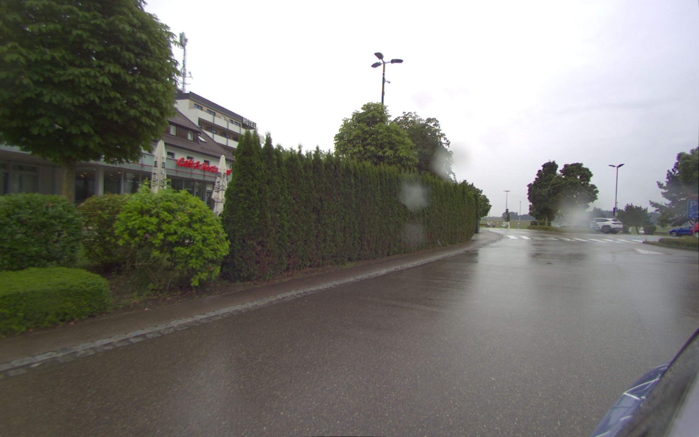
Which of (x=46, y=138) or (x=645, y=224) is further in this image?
(x=645, y=224)

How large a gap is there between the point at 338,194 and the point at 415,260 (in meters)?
3.37

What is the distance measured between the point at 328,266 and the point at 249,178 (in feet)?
10.7

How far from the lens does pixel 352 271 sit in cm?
912

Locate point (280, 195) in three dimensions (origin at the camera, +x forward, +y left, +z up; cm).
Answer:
(782, 139, 39)

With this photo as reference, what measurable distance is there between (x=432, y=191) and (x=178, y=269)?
11.1m

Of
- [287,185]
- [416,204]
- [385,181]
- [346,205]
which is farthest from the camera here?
[416,204]

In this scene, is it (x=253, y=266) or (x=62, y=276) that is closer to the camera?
(x=62, y=276)

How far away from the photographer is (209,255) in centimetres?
613

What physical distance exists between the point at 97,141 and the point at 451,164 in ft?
77.1

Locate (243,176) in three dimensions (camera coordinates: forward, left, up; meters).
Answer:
(7.23, 2.03, 0.73)

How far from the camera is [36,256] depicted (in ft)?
18.3

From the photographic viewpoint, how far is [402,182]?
12.9 m

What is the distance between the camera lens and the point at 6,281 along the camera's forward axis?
4422mm

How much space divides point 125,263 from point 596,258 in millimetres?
14093

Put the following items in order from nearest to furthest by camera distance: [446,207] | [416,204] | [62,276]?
1. [62,276]
2. [416,204]
3. [446,207]

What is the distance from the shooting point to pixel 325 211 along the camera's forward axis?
9224mm

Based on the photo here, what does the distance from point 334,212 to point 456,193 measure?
9968 mm

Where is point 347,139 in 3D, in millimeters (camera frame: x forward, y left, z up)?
(17632, -155, 3517)

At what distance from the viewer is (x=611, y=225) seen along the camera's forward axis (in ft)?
128

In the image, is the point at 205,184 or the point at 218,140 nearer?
the point at 205,184

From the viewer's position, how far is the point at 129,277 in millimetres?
6575

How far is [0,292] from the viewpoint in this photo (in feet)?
13.5
